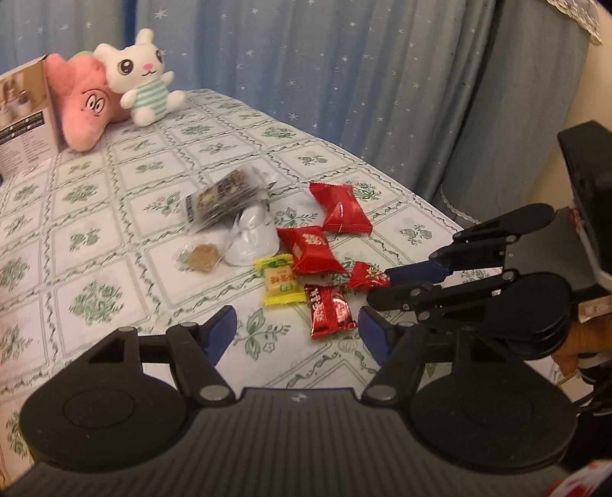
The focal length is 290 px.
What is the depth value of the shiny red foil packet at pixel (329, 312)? 200 mm.
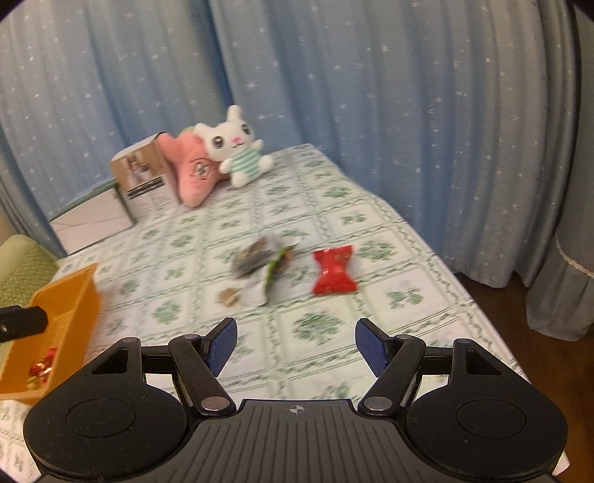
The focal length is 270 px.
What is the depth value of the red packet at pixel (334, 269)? 318 mm.
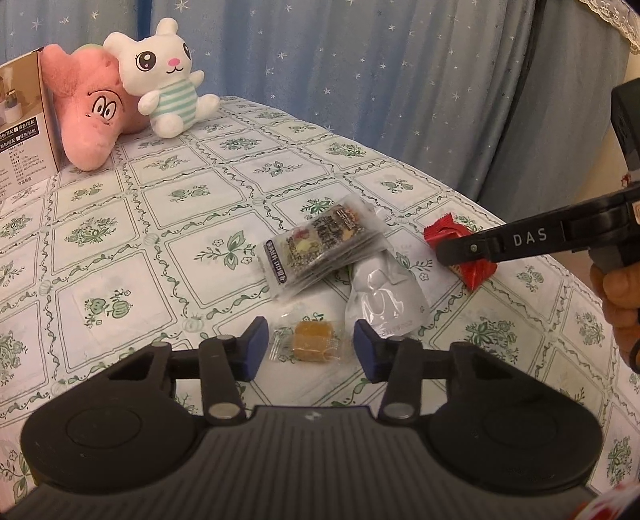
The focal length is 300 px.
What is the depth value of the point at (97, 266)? 184 mm.
